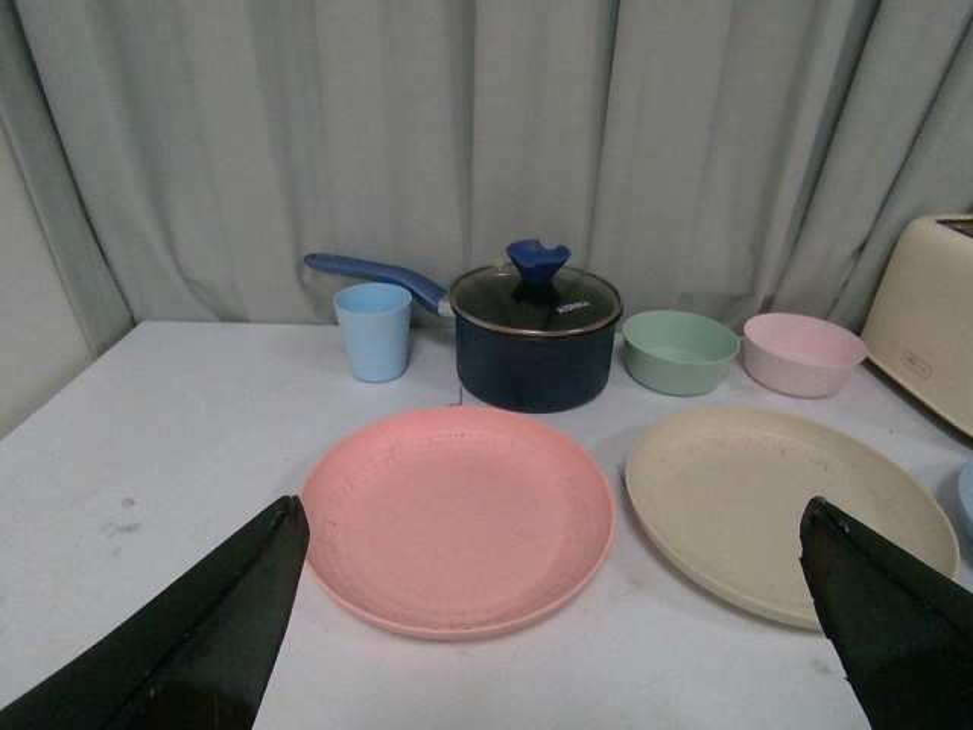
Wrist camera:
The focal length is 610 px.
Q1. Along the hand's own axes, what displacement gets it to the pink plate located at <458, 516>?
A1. Left 2.9 centimeters, down 25.1 centimeters, forward 26.4 centimeters.

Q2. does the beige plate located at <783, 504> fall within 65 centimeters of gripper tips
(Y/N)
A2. Y.

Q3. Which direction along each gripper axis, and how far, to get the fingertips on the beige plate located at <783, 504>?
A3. Right 22.3 centimeters, down 25.3 centimeters, forward 27.8 centimeters.

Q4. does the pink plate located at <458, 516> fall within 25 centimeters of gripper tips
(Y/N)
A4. N.

